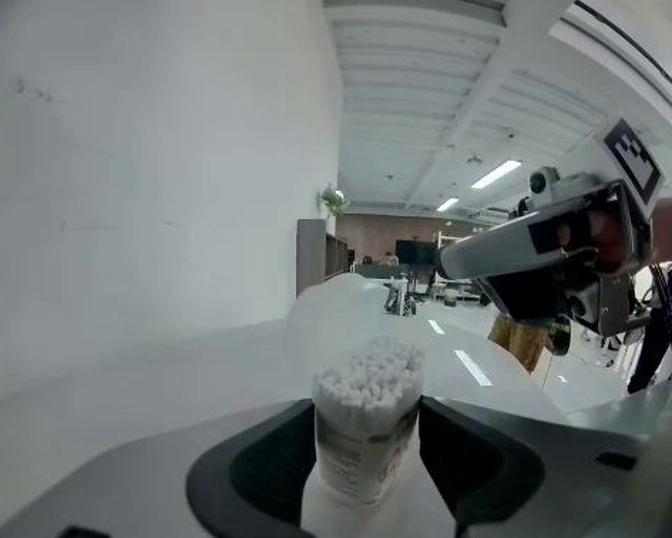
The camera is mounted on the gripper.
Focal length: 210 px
> Which sits in front relative to the camera, point x=379, y=110 or point x=284, y=229? Answer in a sentence.
Checking point x=379, y=110 against point x=284, y=229, the one with less depth is point x=284, y=229.
> Which sits in front relative to the camera, point x=195, y=258 or point x=449, y=107? Answer in a sentence.
Checking point x=195, y=258 against point x=449, y=107, the one with less depth is point x=195, y=258.
> Which sits in front relative to the camera, point x=299, y=107 or point x=362, y=134? Answer in a sentence.
Checking point x=299, y=107 against point x=362, y=134, the one with less depth is point x=299, y=107.
> Find the distance between point x=350, y=107 and the camera. Answer in a sentence.
The camera sees point x=350, y=107 at a depth of 2.31 meters.
> how far away is point x=299, y=107 from point x=379, y=110
Answer in a sentence.
As the crow flies, point x=379, y=110 to point x=299, y=107 is 1.94 meters.
